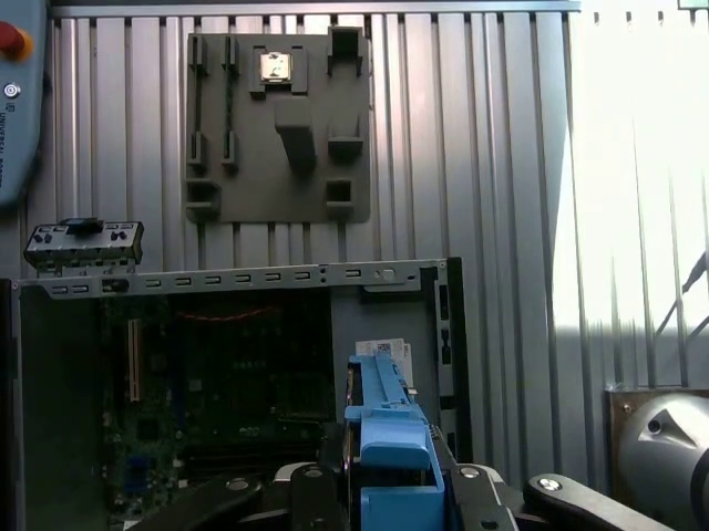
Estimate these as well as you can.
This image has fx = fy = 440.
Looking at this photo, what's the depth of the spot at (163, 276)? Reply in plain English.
Estimated at 322mm.

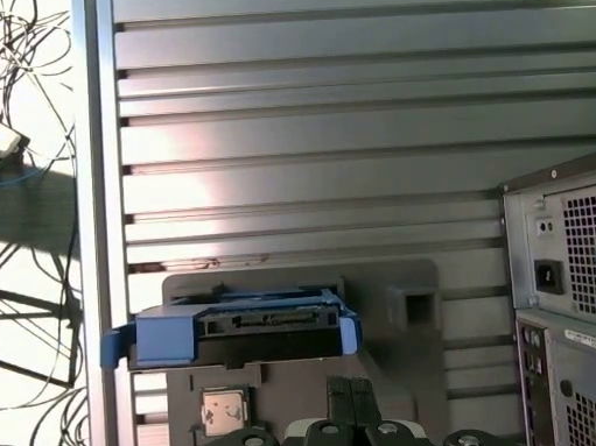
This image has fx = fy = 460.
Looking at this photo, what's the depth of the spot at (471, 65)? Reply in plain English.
Estimated at 379mm.

